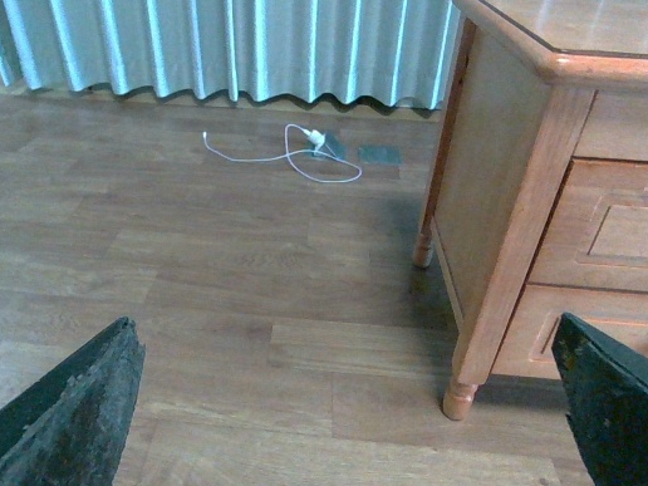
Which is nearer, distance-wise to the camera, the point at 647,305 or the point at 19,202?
the point at 647,305

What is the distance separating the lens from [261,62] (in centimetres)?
158.5

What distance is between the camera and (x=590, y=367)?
0.09m

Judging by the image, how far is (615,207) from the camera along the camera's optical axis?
19.68 inches

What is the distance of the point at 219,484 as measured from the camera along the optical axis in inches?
24.24

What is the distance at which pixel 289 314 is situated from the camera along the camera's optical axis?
88.4 cm

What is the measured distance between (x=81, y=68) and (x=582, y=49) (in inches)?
63.34

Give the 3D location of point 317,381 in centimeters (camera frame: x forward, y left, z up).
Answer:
(76.6, 1.1, -21.0)

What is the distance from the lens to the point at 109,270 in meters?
0.94

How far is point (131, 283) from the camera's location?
91.3 cm

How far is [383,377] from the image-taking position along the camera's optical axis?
78.1cm

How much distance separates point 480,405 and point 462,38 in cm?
53.0

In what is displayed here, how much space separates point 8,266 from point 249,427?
1.950 feet

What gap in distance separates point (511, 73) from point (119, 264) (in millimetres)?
763

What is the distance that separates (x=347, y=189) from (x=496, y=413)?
675mm

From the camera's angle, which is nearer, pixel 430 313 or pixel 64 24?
pixel 430 313

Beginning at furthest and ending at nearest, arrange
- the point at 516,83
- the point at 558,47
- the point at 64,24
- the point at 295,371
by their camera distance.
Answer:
the point at 64,24 → the point at 295,371 → the point at 516,83 → the point at 558,47

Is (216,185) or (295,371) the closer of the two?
(295,371)

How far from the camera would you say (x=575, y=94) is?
0.43 meters

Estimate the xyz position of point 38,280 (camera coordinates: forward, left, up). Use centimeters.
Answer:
(89.8, 53.3, -7.1)

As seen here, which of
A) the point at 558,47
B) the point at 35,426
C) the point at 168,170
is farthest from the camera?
the point at 168,170

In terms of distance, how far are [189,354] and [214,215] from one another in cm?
40.7

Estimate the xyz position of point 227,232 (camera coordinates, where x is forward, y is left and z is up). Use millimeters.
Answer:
(1066, 207, 21)
